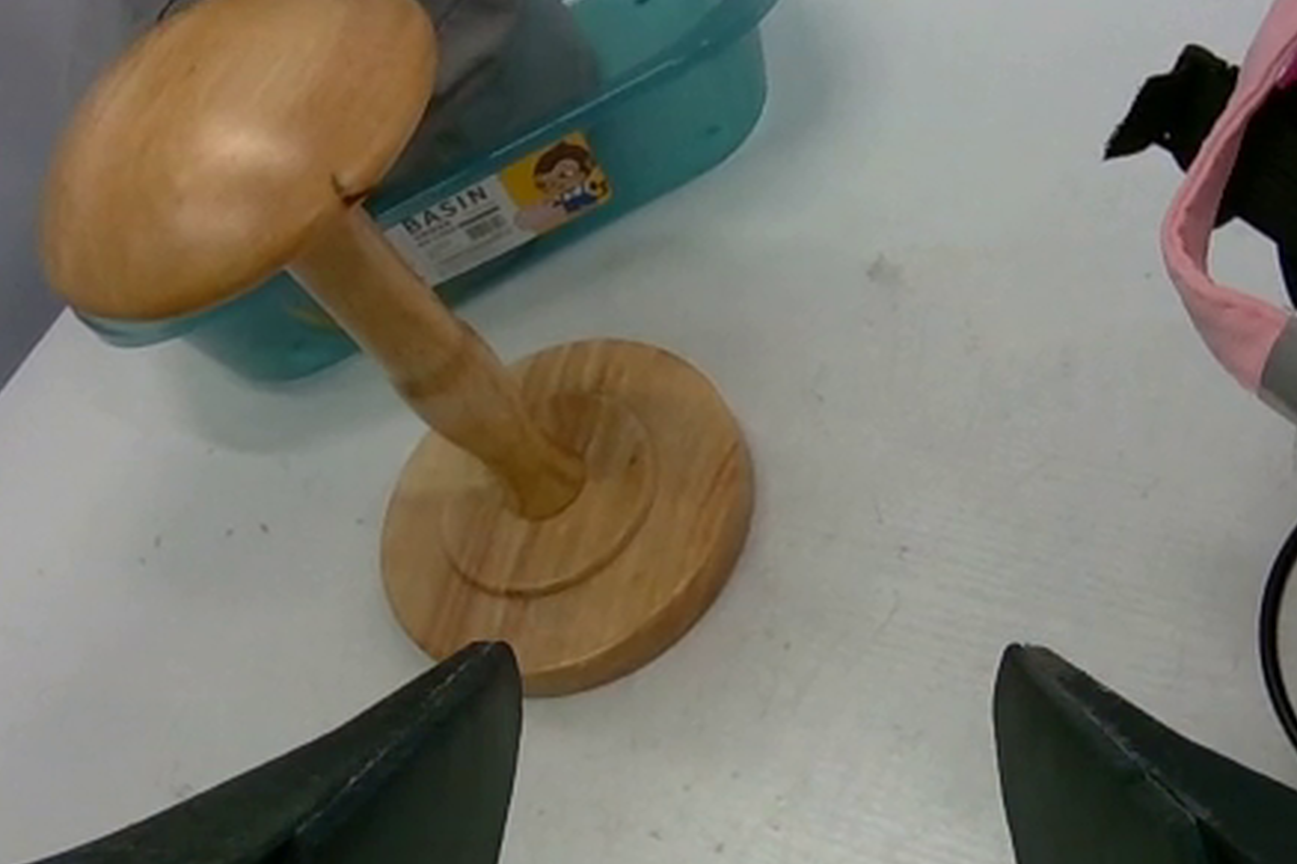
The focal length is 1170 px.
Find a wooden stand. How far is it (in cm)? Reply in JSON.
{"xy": [568, 515], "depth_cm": 44.6}
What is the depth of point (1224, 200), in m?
0.229
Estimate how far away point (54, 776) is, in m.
0.496
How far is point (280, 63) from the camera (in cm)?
28.4
